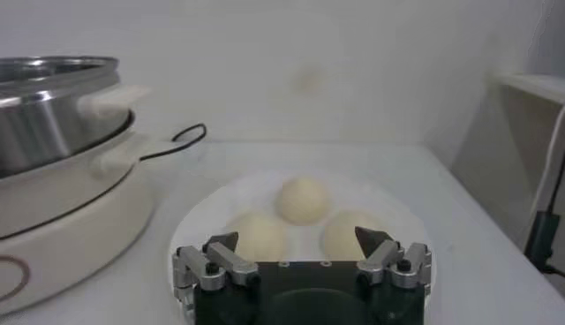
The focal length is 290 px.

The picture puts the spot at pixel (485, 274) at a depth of 343 mm.
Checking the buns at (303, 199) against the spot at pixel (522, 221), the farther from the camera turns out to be the spot at pixel (522, 221).
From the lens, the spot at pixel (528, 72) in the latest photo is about 586 mm away.
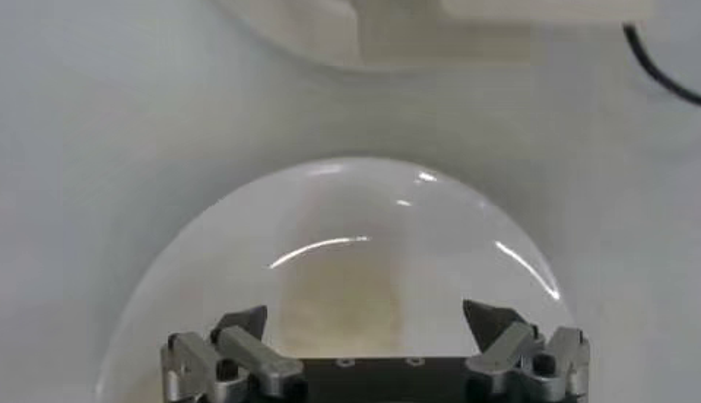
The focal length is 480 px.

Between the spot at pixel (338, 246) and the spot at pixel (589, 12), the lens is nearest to the spot at pixel (589, 12).
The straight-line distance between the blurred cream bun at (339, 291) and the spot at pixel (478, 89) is 181 mm.
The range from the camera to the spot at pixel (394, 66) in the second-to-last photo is 589 mm.
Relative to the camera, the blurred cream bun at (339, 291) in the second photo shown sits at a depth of 318 mm.
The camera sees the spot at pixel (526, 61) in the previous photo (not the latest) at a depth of 575 mm.
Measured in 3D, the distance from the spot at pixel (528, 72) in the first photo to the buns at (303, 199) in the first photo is 548 mm.
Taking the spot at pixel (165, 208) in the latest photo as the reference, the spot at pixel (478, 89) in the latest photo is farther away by 54 mm.
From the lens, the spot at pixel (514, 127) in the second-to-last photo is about 637 mm away.
